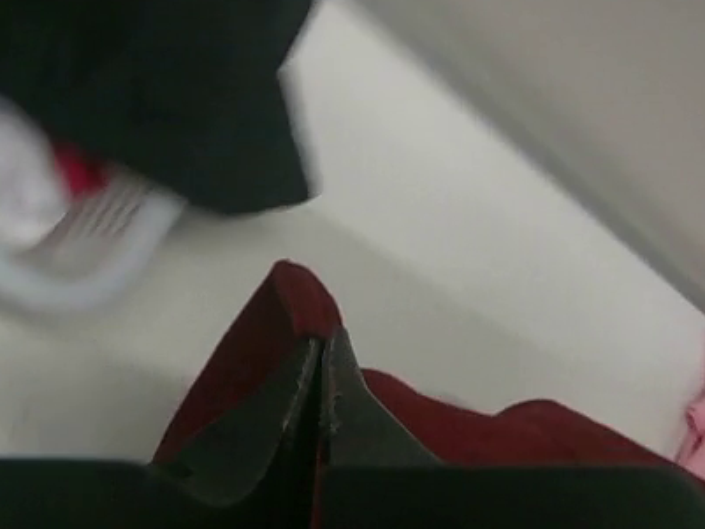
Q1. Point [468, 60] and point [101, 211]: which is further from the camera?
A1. point [468, 60]

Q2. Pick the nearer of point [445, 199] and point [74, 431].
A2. point [74, 431]

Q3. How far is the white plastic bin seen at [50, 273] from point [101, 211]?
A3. approximately 4 cm

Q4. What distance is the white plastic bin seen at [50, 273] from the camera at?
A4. approximately 37 cm

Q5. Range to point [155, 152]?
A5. approximately 37 cm

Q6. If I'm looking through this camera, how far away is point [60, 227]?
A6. approximately 37 cm

